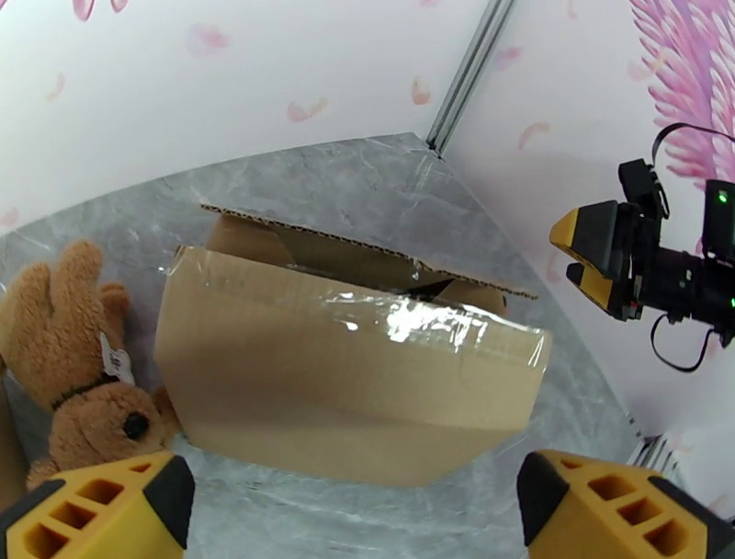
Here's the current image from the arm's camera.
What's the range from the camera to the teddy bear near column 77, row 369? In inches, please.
9.1 in
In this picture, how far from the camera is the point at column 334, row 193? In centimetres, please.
55.3 cm
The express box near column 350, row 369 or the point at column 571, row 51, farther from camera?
the point at column 571, row 51
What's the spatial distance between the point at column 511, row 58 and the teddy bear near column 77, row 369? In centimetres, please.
74.1 cm
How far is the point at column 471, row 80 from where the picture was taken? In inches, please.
24.2 in
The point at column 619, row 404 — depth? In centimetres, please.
48.0 cm
